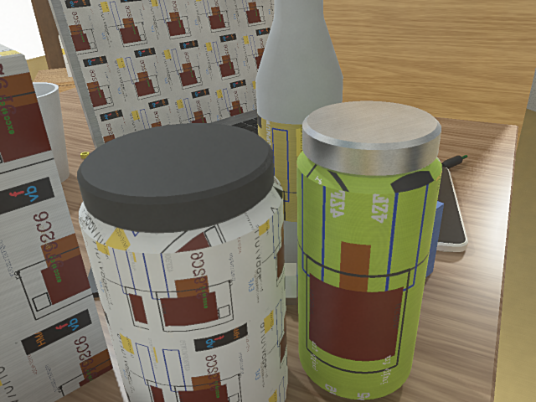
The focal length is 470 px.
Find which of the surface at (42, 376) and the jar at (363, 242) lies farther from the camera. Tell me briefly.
My answer is the surface at (42, 376).
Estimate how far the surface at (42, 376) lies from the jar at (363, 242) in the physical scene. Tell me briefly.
Close to 18.5 centimeters.
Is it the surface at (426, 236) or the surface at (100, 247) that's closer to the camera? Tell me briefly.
It looks like the surface at (100, 247) is nearer.
